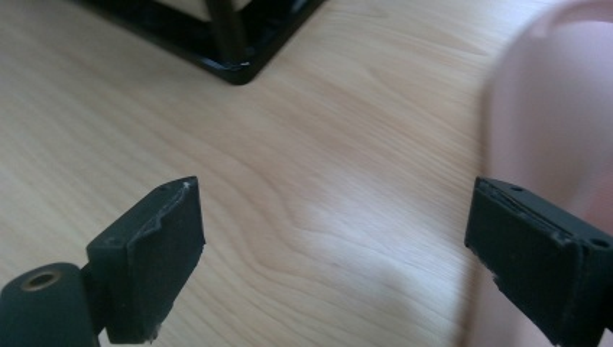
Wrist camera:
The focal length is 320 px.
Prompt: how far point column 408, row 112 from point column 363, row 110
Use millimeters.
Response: My estimate is 26 mm.

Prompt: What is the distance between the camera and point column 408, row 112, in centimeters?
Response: I'd say 18.4 cm.

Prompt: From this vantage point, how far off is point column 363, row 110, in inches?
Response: That's 7.3 in.

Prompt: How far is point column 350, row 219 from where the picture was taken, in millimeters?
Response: Roughly 158 mm.

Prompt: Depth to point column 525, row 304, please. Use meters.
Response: 0.074 m, roughly.

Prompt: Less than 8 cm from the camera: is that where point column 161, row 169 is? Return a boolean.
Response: False

